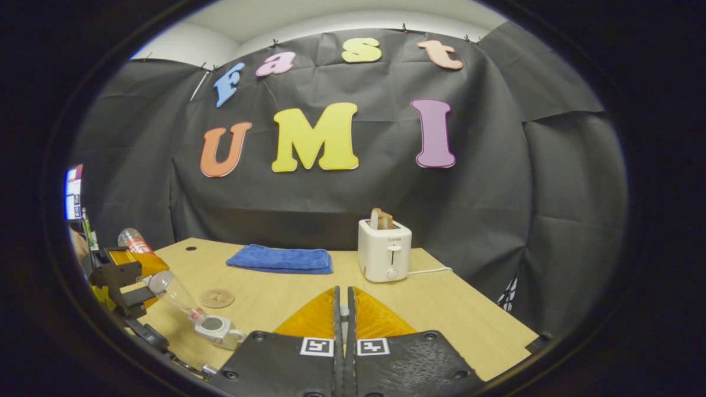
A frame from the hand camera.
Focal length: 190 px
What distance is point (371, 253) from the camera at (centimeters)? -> 46.7 centimeters
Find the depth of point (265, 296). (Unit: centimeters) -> 37.5 centimeters
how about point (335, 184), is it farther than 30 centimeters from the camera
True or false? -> true
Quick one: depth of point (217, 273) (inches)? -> 17.7 inches
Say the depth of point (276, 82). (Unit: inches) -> 29.7 inches
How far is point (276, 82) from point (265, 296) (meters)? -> 1.057 meters
